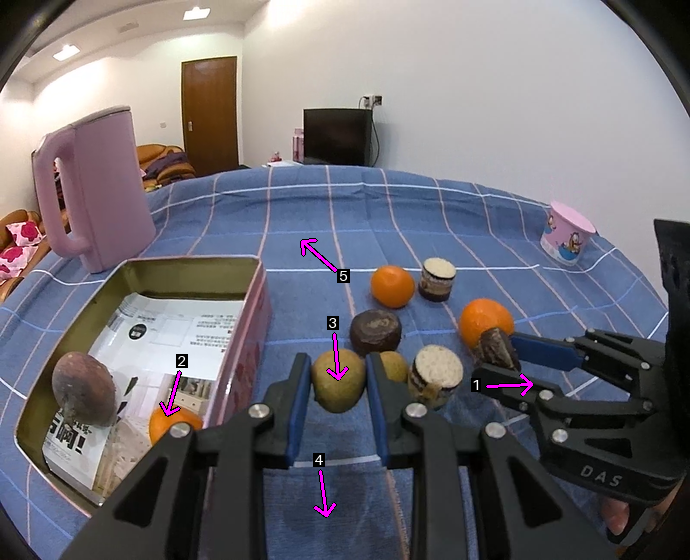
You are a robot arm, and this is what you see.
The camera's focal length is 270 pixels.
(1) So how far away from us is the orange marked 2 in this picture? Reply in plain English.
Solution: The camera is 10.4 cm from the orange marked 2.
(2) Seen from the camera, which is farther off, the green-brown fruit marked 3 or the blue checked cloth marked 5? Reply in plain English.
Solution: That would be the blue checked cloth.
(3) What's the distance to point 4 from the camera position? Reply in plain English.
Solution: I'd estimate 9.7 cm.
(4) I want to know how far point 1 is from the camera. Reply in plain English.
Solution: 9.9 cm or so.
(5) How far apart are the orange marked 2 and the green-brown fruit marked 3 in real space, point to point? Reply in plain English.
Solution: Roughly 9.2 cm in a straight line.
